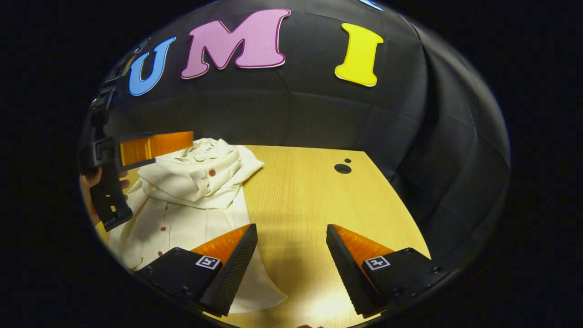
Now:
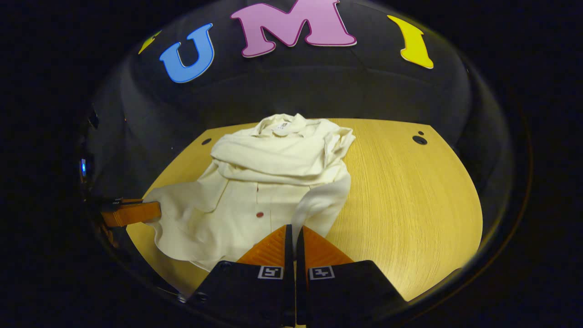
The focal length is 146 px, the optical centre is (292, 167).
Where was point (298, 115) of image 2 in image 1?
[220, 140]
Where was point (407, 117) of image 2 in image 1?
[337, 143]
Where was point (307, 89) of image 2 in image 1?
[231, 115]
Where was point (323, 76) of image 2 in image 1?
[246, 101]
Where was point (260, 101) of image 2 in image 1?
[192, 123]
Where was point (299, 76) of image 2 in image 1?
[225, 100]
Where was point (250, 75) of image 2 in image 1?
[185, 97]
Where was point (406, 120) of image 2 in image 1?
[335, 147]
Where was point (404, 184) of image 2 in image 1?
[304, 217]
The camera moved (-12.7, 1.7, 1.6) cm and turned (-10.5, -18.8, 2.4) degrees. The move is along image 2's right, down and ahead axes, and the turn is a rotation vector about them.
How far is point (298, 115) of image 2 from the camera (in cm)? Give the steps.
Match in image 1: (220, 140)
Lens distortion: too large to triangulate
Estimated depth ~ 52.2 cm
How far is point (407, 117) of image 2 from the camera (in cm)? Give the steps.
Match in image 1: (337, 143)
Lens distortion: too large to triangulate
Estimated depth ~ 41.6 cm
